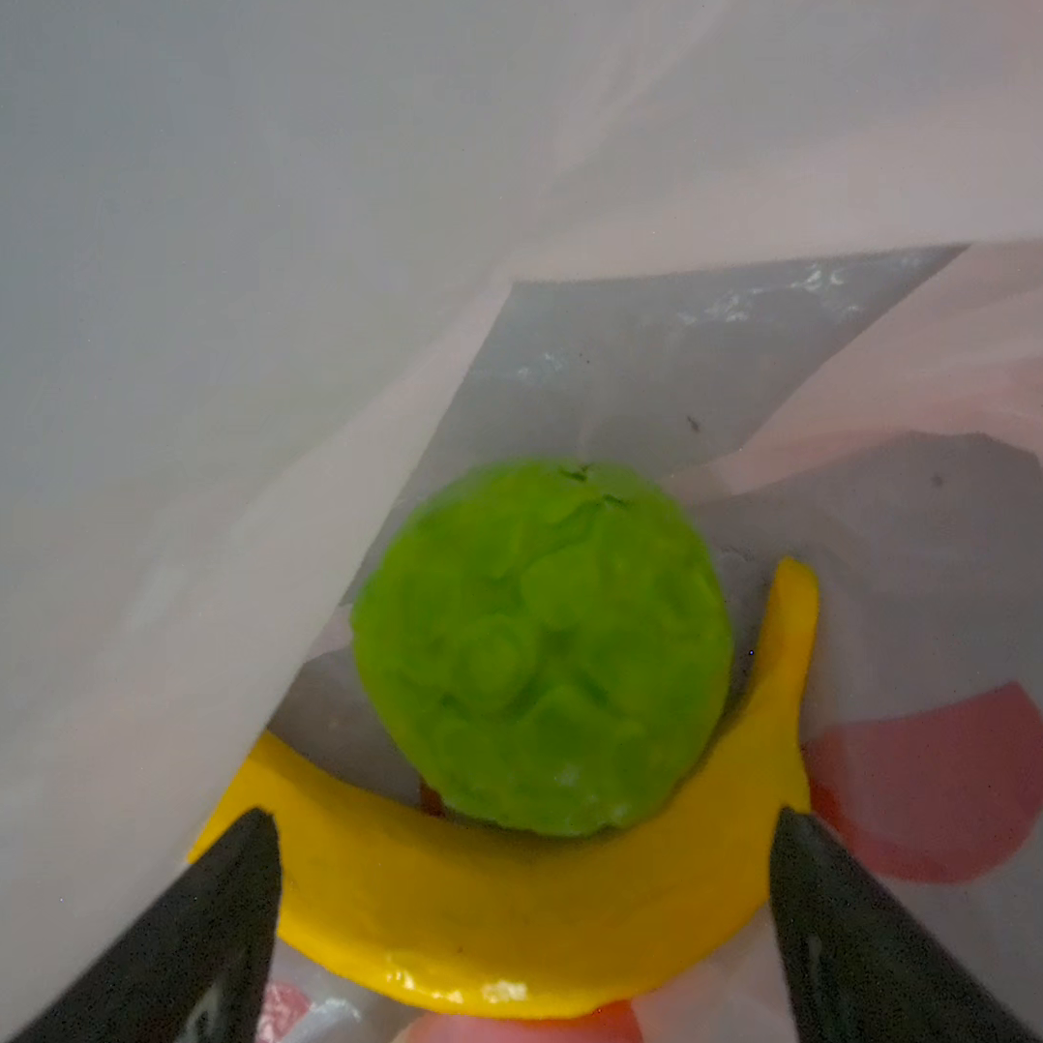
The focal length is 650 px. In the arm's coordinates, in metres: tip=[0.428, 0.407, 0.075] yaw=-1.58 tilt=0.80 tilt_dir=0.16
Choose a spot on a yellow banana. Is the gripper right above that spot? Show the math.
Yellow banana: at (514, 935)
Going straight down, the gripper lands at: (559, 797)
Error right in the picture ≈ -0.011 m
Error up in the picture ≈ -0.026 m
Picture right, in the arm's axes = (cos(yaw), sin(yaw)) = (cos(-1.58), sin(-1.58)) = (-0.009, -1.000)
Picture up, in the arm's axes = (-sin(yaw), cos(yaw)) = (1.000, -0.009)
Move = error right * picture right + error up * picture up = -0.011 * (-0.009, -1.000) + (-0.026) * (1.000, -0.009) = (-0.026, 0.011) m
New position = tip + move = (0.428, 0.407) + (-0.026, 0.011) = (0.402, 0.418) m
Length of the move = sqrt((-0.026)^2 + 0.011^2) = 0.028 m
Lined up (within 0.02 m)? 0.028 >= 0.02, so no
